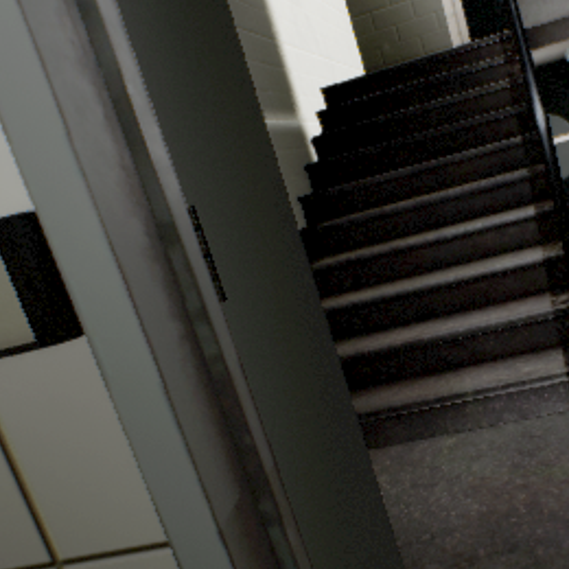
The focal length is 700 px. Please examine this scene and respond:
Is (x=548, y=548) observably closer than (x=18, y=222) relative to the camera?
No

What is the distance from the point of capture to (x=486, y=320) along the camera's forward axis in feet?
9.50

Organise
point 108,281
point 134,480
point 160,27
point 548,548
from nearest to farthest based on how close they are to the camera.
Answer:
point 108,281
point 134,480
point 160,27
point 548,548

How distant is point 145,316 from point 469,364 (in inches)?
85.0

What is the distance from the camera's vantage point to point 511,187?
3.59 meters

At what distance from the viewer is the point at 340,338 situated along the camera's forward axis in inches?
136

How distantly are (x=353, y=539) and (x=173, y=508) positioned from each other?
56 centimetres

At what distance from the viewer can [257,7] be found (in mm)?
4461

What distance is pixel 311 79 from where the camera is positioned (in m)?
5.18

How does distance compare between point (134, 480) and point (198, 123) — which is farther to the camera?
point (198, 123)

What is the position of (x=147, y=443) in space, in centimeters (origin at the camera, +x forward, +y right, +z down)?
(109, -19, 24)

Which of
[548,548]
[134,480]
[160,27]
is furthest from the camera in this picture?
[548,548]

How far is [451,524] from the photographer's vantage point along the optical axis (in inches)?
80.4

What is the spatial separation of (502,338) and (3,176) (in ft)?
7.37

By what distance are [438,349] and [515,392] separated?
0.46 m

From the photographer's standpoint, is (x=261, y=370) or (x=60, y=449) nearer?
(x=60, y=449)

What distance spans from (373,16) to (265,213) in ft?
19.4

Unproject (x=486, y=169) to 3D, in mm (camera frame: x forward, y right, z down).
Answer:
(3898, 1170, -649)

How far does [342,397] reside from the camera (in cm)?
160

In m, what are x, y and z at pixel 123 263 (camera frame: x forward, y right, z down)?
(1.05, -0.21, -0.02)

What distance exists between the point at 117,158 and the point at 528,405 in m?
2.02

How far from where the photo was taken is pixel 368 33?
271 inches

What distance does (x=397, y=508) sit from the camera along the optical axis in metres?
2.27
